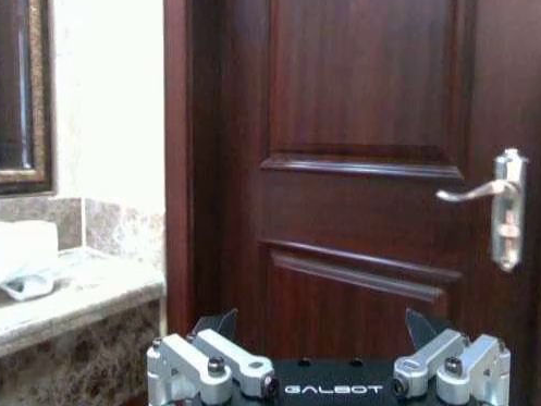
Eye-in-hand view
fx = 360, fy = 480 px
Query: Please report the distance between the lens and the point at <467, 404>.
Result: 11.3 cm.
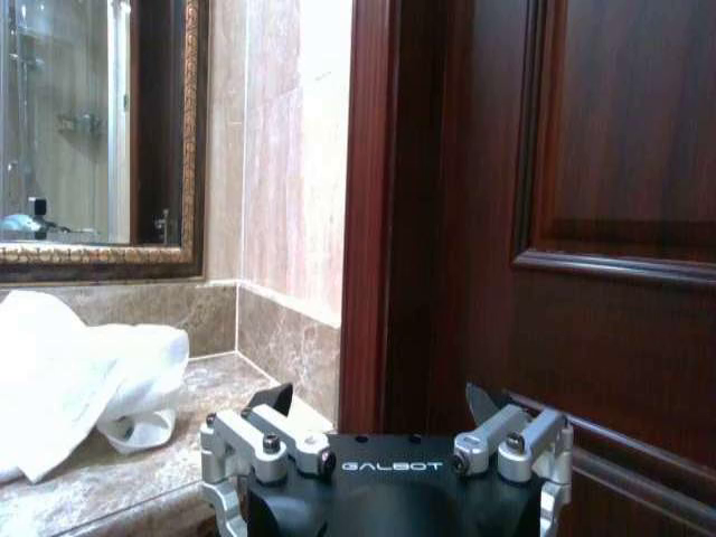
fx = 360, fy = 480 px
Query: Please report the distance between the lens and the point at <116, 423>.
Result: 45.6 cm.
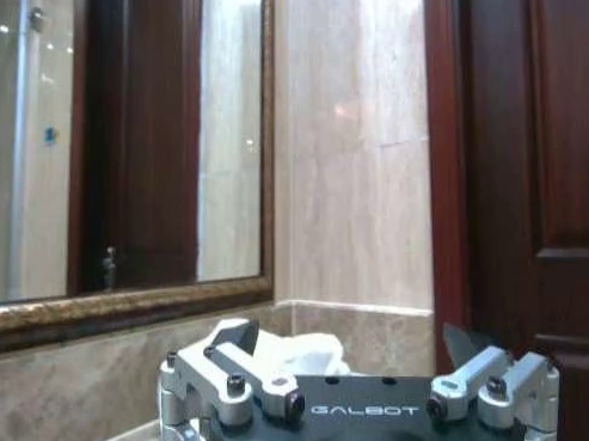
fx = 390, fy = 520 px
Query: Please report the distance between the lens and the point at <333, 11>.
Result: 104.7 cm.
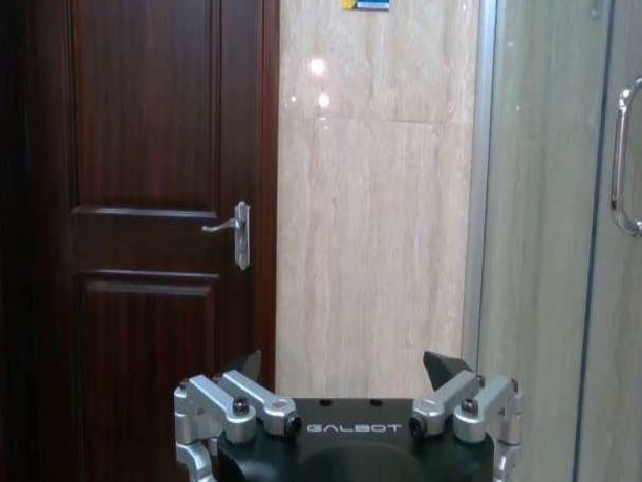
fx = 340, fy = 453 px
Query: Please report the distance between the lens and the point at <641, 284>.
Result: 43.0 cm.
